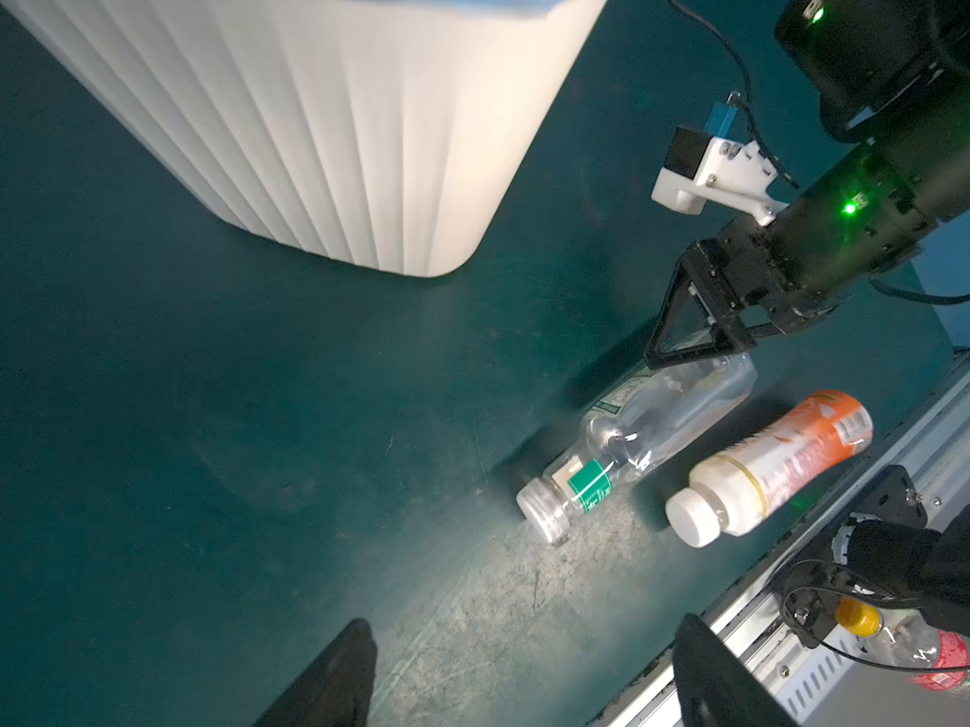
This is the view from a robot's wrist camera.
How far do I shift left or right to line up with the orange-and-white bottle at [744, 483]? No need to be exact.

right by 157 mm

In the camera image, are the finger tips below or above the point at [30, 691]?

above

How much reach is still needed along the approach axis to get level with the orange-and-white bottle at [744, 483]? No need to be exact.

167 mm

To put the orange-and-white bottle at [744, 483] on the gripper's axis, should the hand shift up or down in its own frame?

down

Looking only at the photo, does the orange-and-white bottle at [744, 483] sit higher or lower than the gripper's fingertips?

higher

